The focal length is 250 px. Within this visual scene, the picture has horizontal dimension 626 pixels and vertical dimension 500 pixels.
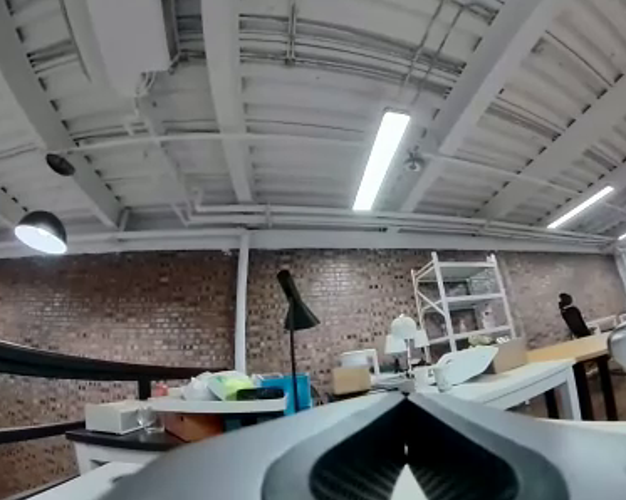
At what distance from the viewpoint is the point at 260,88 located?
201.5cm

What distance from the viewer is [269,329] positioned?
284.2 cm

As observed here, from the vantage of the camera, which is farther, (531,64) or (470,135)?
(470,135)

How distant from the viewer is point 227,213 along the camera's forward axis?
3047 millimetres

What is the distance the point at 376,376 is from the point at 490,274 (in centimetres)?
289.1

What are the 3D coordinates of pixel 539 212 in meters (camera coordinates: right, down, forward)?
(3.861, -0.766, 3.266)

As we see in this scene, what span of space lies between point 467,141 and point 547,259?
3.331m

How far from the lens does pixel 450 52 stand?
1534mm

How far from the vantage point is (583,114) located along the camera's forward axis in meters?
1.539

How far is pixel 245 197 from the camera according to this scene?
2.852 metres

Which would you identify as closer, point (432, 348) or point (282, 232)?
point (432, 348)

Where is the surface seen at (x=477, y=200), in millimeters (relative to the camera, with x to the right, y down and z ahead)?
(2345, -784, 3164)

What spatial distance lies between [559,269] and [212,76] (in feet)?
19.324

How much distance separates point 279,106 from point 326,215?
1.306m

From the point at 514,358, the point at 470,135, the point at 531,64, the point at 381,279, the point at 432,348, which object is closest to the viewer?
the point at 514,358

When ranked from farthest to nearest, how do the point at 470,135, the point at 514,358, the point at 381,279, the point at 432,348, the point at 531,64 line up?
the point at 381,279, the point at 432,348, the point at 470,135, the point at 531,64, the point at 514,358

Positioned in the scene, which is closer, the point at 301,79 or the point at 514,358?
the point at 514,358

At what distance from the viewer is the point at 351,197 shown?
3298 millimetres

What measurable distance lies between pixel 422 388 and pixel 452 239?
3.097 meters

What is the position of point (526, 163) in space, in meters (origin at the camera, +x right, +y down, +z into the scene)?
(2.590, -1.192, 2.395)

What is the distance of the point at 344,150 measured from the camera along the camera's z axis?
259.3 cm

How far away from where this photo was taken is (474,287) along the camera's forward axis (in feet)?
9.939

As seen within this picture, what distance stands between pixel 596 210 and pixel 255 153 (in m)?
5.761
